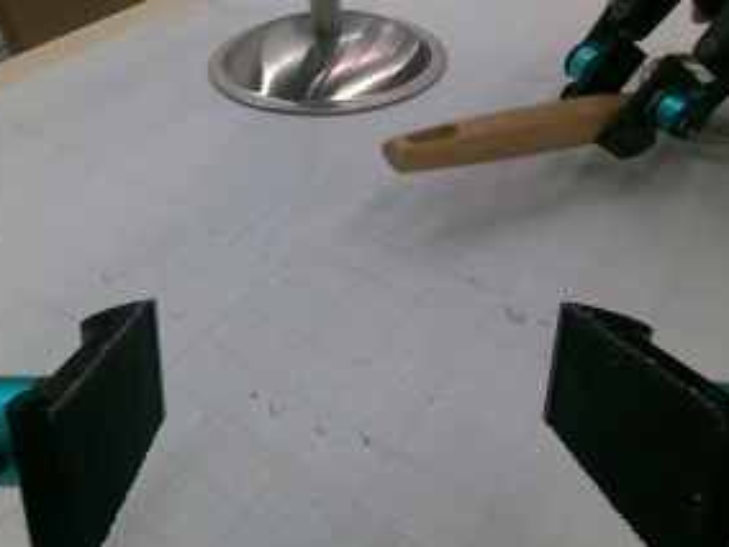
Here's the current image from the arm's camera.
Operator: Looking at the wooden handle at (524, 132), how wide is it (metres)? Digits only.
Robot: 0.020
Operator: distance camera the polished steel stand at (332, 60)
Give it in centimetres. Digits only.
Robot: 33.7
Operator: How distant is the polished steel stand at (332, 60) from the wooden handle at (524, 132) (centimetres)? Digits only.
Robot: 15.1
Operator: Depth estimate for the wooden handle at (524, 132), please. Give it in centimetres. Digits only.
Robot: 23.0
